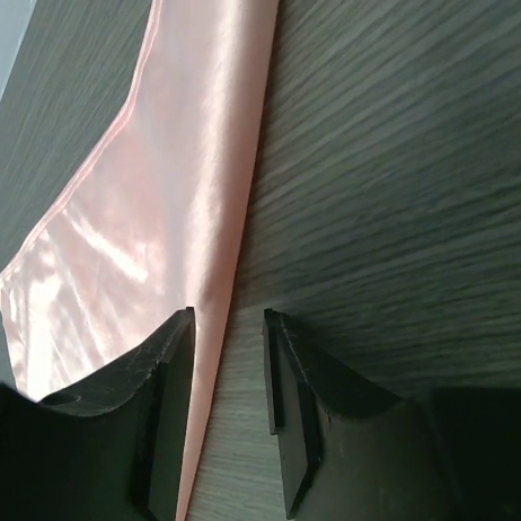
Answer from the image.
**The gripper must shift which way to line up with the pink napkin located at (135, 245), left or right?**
left

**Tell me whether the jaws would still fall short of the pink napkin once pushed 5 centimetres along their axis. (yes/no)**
yes

